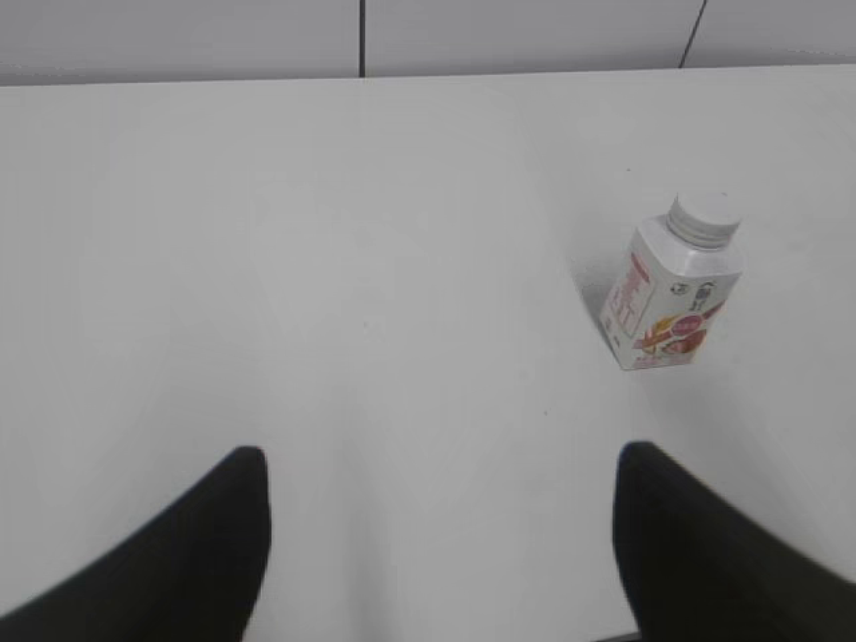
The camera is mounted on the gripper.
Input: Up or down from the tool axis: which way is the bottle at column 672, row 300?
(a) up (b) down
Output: b
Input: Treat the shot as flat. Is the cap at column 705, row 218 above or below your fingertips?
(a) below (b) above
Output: b
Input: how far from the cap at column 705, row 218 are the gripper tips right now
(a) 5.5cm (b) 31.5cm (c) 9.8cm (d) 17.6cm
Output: b
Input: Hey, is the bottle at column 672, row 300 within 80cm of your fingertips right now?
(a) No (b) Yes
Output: b
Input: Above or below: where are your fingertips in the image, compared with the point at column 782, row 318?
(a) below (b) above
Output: a
